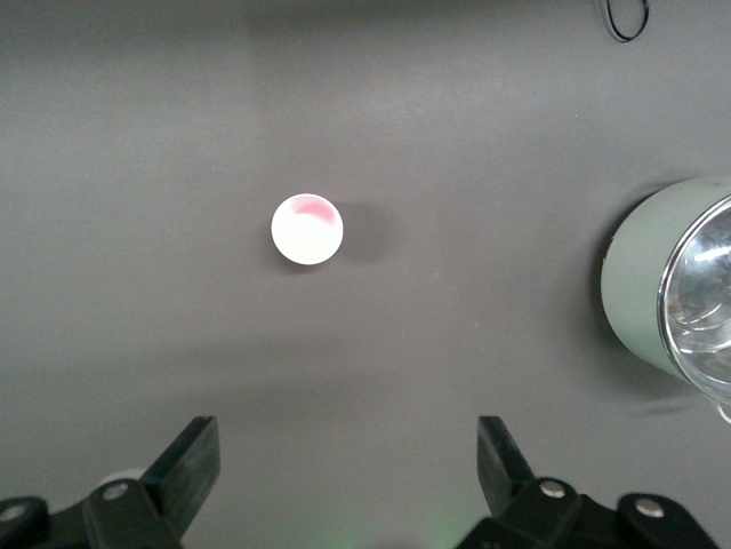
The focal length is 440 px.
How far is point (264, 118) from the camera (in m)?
0.540
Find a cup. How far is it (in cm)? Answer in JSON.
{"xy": [307, 229], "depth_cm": 51.8}
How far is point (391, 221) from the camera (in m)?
0.568
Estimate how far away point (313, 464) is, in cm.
62.6
